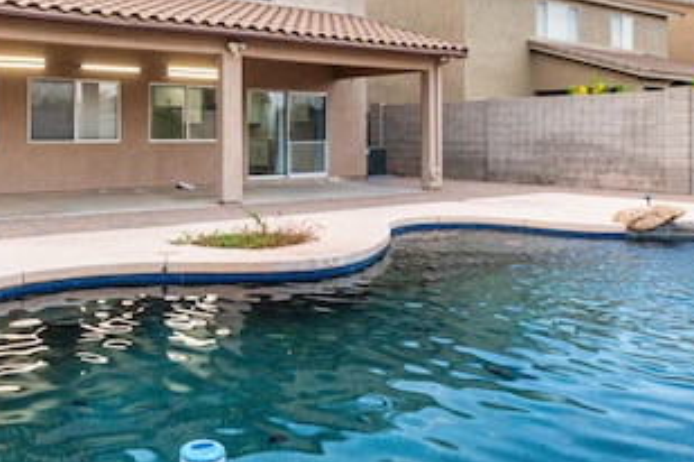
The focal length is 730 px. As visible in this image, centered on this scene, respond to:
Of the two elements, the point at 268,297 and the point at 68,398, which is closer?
the point at 68,398

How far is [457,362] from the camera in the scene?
19.4ft

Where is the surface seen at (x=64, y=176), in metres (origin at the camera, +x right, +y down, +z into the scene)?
(-5.49, -1.04, 13.47)

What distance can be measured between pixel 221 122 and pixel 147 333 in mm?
6732

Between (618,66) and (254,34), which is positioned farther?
(618,66)

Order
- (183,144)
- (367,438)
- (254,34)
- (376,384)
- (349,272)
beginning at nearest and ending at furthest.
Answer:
(367,438), (376,384), (349,272), (254,34), (183,144)

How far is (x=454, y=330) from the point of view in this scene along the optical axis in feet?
22.1

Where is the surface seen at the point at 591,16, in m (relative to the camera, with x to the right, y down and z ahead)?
(7.59, -6.85, 23.94)

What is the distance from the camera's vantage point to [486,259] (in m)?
9.78

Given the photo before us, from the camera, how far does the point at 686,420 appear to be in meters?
5.04

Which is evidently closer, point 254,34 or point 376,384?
point 376,384

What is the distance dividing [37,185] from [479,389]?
1039 cm

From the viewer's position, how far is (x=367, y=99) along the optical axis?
19457mm

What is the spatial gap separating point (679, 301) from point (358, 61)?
26.5ft

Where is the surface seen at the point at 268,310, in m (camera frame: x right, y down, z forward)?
(-0.76, 0.73, 6.96)

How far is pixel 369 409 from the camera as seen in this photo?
16.2ft

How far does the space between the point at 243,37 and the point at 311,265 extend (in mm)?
5669

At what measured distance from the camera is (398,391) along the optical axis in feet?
17.3

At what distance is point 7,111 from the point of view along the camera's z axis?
40.9ft

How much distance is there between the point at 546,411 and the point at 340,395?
4.22 ft

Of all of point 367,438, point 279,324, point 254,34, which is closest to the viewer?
point 367,438

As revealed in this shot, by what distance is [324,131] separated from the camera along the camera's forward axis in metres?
17.8

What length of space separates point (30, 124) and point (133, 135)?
88.9 inches
